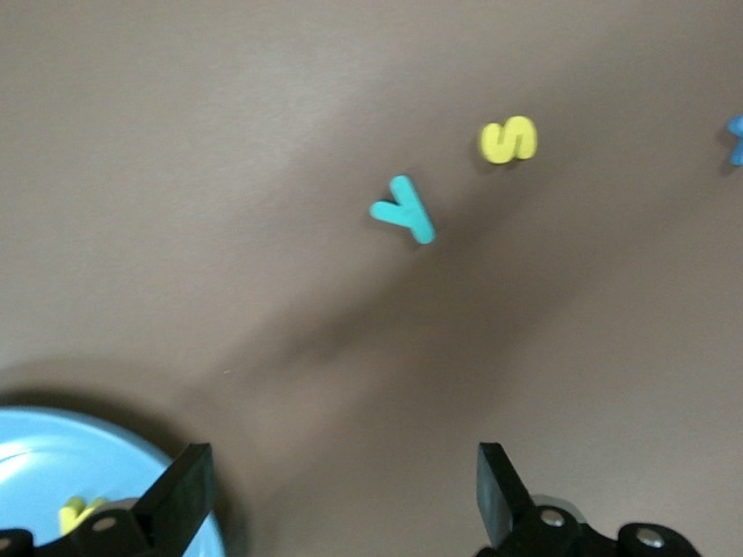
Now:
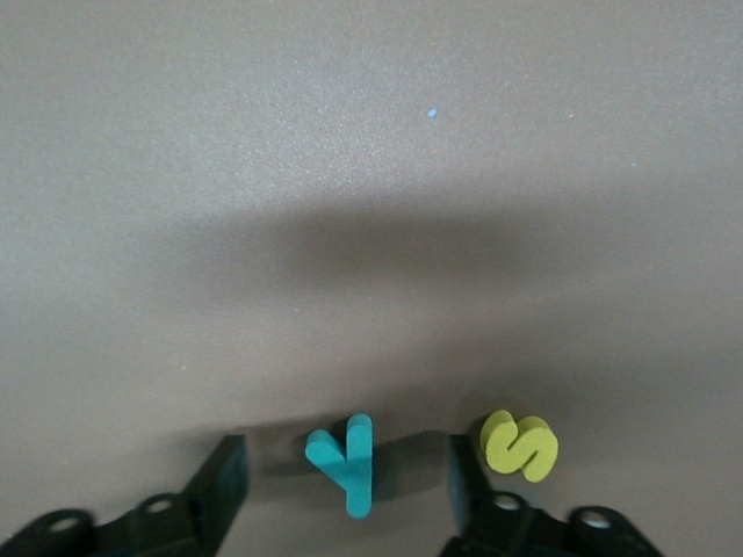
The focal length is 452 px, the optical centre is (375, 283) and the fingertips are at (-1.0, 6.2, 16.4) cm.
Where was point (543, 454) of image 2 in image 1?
[526, 134]
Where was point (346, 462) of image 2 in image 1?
[401, 207]
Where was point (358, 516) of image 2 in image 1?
[426, 242]
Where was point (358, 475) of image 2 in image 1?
[413, 212]
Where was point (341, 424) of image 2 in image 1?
[386, 189]
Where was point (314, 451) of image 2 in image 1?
[377, 211]
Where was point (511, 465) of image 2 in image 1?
[506, 155]
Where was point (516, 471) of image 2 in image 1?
[511, 159]
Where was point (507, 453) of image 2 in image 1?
[500, 146]
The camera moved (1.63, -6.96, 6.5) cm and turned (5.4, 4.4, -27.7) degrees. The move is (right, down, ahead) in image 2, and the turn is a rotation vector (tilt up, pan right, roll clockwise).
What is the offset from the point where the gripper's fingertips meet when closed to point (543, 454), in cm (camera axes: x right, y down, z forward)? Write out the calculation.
Same point in image 1: (526, 134)
Lens distortion: small
Without the rotation = (526, 134) rotated by (-5.4, -4.4, 27.7) degrees = (527, 256)
Shift in y = 256 − 454 = -198 px
Pixels from centre = 256 − 283 = -27 px
Depth = (focal length × move down − pixels from centre × move ahead) ÷ shift = (452 × (-6.96) − (-27) × 6.5) ÷ (-198) = (-3145.92 − (-175.5)) ÷ (-198) = -2970.42 ÷ (-198) = 15.0 cm
Right of the camera = (x − centre x) × depth ÷ focal length = (543 − 375) × 15.0 ÷ 452 = 5.6 cm
Down from the camera = (y − centre y) × depth ÷ focal length = (454 − 283) × 15.0 ÷ 452 = 5.7 cm
From the fingertips = (right, down, depth) − fingertips = (5.6, 5.7, 15.0) − (-1.0, 6.2, 16.4) = (6.6, -0.5, -1.4) cm
Between the fingers? no
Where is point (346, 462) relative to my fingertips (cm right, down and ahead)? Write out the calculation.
Same point in image 1: (401, 207)
Lens distortion: small
Without the rotation = (401, 207) rotated by (-5.4, -4.4, 27.7) degrees = (389, 261)
Shift in y = 261 − 462 = -201 px
Pixels from centre = 261 − 283 = -22 px
Depth = (focal length × move down − pixels from centre × move ahead) ÷ shift = (452 × (-6.96) − (-22) × 6.5) ÷ (-201) = (-3145.92 − (-143)) ÷ (-201) = -3002.92 ÷ (-201) = 14.9 cm
Right of the camera = (x − centre x) × depth ÷ focal length = (346 − 375) × 14.9 ÷ 452 = -1.0 cm
Down from the camera = (y − centre y) × depth ÷ focal length = (462 − 283) × 14.9 ÷ 452 = 5.9 cm
From the fingertips = (right, down, depth) − fingertips = (-1.0, 5.9, 14.9) − (-1.0, 6.2, 16.4) = (0.0, -0.3, -1.5) cm
Between the fingers? yes
